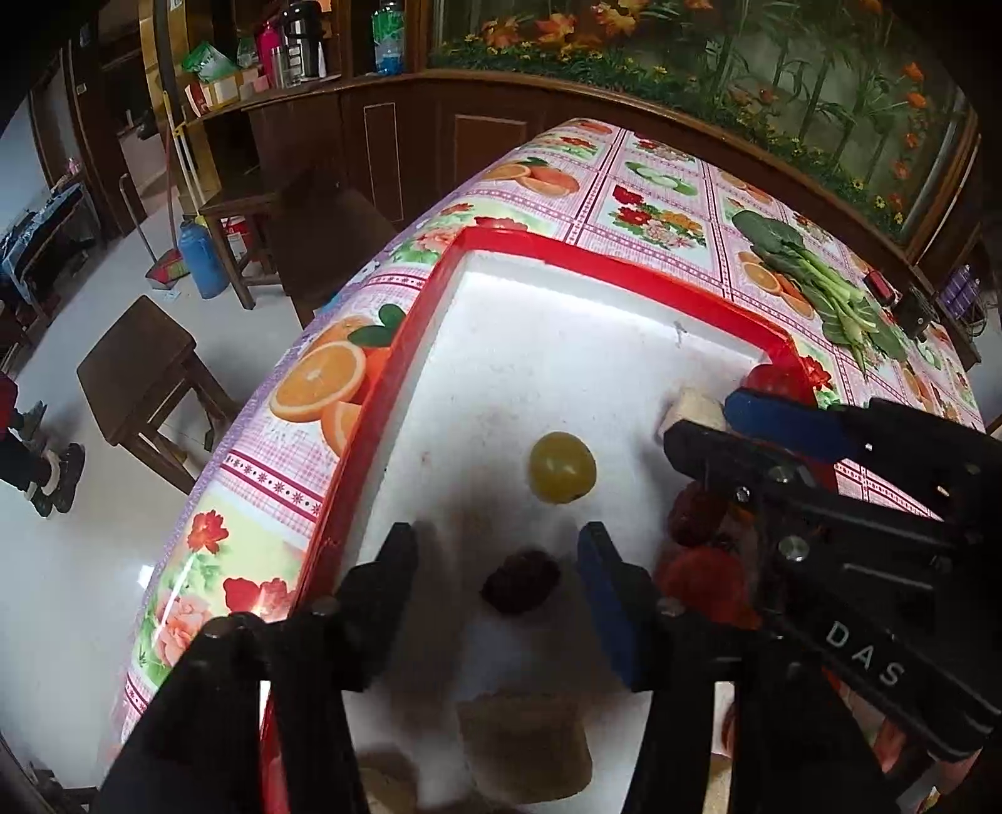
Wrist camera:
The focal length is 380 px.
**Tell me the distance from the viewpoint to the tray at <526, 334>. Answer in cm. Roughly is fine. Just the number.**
18

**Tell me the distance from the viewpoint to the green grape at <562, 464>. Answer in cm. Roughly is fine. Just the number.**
13

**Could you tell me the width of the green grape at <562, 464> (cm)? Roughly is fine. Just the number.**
2

